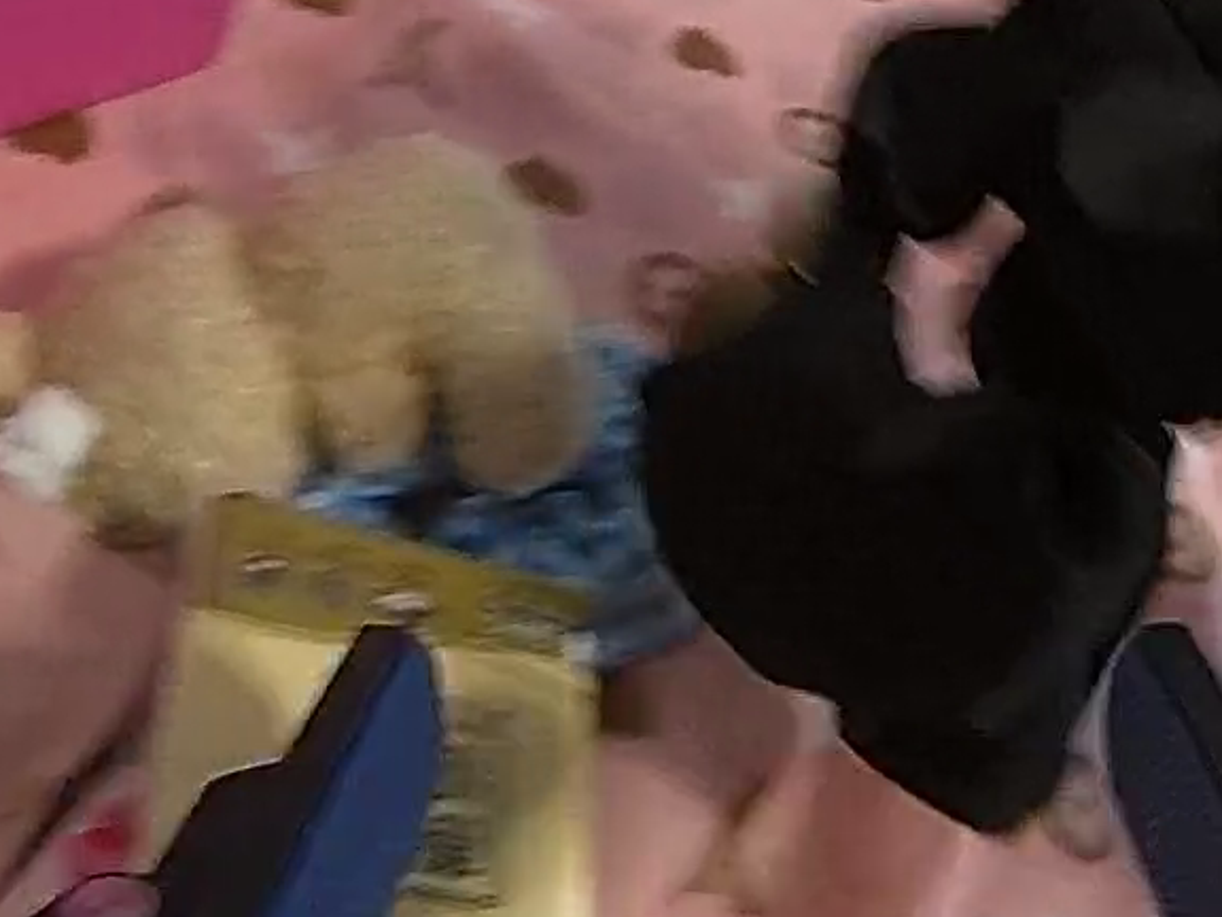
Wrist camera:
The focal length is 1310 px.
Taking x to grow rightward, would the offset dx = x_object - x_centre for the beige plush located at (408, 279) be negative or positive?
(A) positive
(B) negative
B

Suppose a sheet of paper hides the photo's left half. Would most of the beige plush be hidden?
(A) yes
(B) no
A

